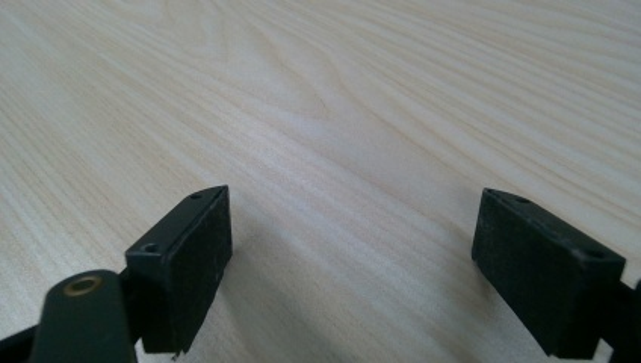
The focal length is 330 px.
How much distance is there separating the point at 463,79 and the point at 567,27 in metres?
0.065

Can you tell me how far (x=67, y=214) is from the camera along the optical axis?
0.112 metres

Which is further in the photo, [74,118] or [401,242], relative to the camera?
[74,118]

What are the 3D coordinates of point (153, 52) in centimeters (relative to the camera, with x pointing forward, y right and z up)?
(15.1, -7.7, 6.0)

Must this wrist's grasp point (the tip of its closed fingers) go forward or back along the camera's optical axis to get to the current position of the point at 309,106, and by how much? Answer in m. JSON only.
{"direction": "forward", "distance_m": 0.023}

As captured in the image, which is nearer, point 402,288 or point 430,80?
point 402,288

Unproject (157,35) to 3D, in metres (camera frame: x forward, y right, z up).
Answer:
(0.157, -0.078, 0.070)

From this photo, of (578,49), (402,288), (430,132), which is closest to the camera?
(402,288)

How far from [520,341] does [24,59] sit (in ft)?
0.744

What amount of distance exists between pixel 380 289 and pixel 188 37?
141 mm

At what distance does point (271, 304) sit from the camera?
0.325 feet

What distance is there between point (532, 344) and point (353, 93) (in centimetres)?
10.7

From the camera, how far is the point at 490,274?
0.087 m

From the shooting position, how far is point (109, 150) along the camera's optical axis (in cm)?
12.5

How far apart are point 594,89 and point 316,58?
0.120m

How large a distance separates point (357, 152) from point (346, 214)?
2.6cm

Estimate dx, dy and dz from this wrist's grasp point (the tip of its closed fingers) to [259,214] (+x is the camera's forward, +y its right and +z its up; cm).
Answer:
(0.1, -3.0, -0.5)

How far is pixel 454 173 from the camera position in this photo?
12.1 cm

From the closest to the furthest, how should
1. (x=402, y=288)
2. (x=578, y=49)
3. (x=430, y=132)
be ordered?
(x=402, y=288)
(x=430, y=132)
(x=578, y=49)

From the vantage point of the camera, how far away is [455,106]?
0.445 feet

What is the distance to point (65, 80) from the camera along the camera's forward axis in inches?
5.64

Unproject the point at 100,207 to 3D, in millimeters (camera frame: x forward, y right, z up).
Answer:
(113, -76, -9)

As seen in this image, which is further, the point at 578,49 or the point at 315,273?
the point at 578,49

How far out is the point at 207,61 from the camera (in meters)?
0.148

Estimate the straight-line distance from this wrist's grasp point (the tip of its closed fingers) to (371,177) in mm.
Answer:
14

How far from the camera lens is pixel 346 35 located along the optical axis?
6.15 inches

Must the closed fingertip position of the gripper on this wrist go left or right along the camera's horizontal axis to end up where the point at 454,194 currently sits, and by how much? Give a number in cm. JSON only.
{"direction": "right", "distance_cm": 3.9}
